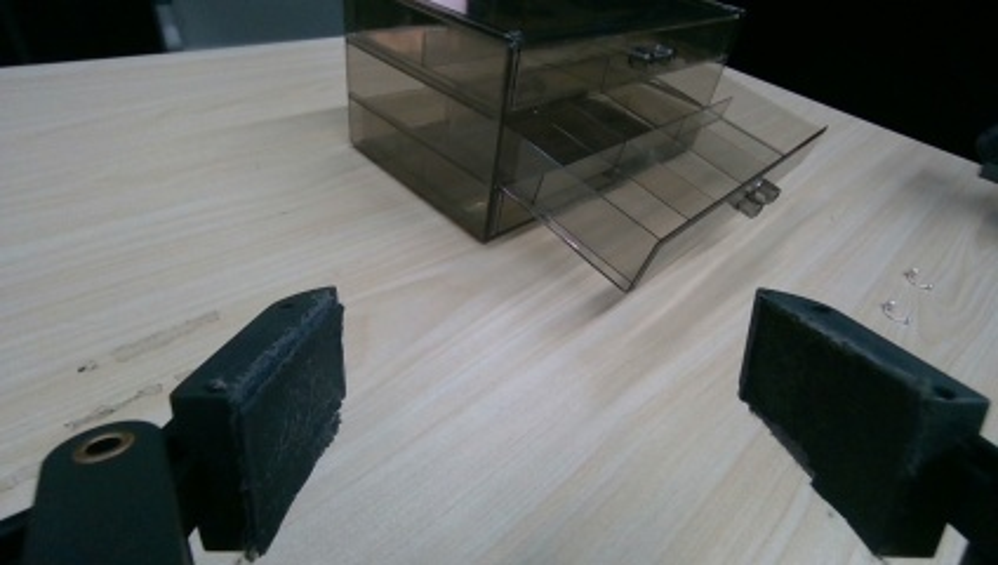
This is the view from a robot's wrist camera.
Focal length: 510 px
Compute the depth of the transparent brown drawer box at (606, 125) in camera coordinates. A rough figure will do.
318 millimetres
